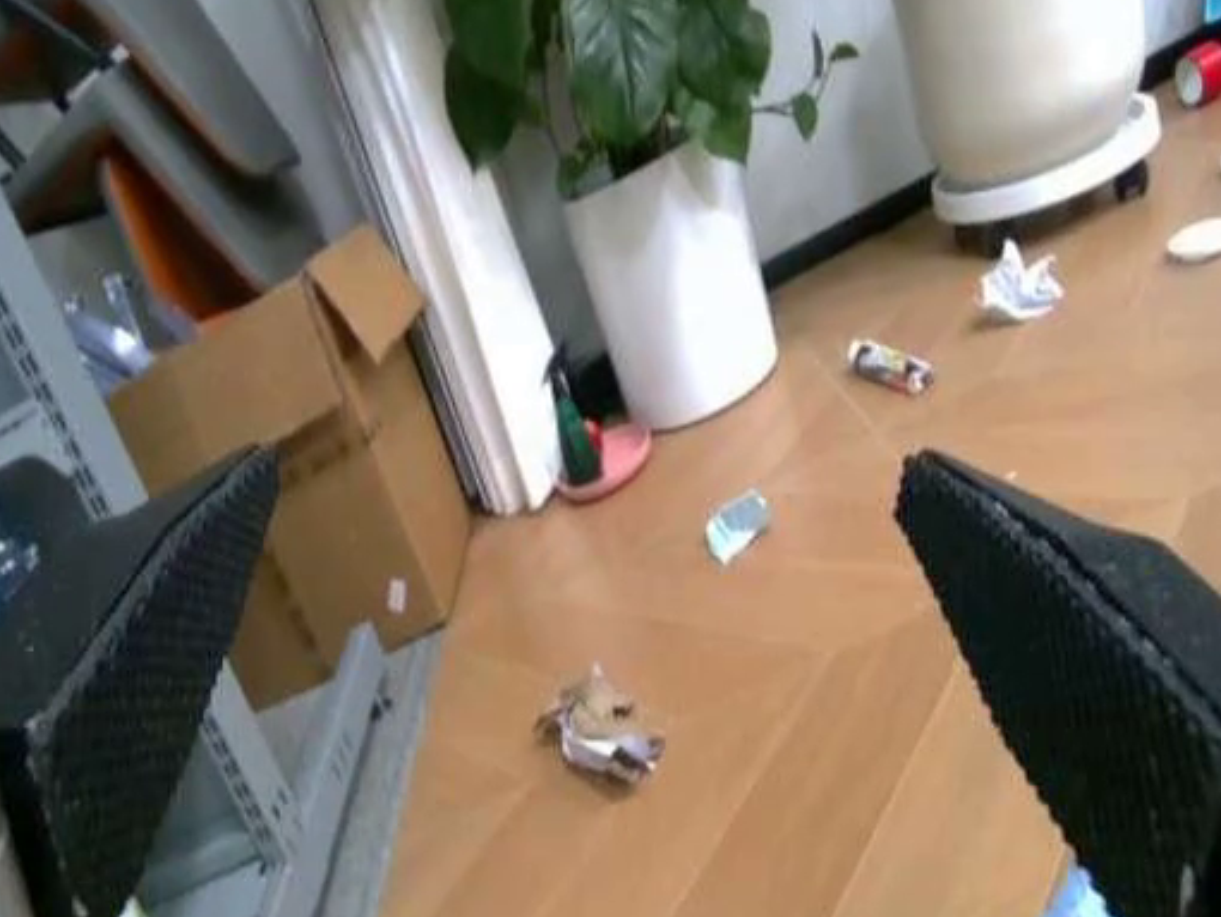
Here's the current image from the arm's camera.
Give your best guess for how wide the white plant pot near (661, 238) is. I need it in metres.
0.326 metres
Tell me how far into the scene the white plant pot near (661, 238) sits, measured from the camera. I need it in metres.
1.455 metres
